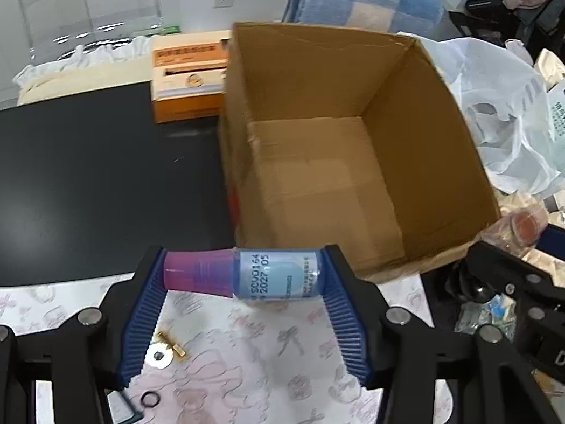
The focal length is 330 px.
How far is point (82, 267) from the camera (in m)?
0.416
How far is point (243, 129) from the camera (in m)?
0.317
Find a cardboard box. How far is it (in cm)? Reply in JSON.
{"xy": [189, 64], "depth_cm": 50.6}
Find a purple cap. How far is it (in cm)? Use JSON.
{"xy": [198, 271], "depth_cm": 10.8}
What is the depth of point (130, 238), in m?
0.445
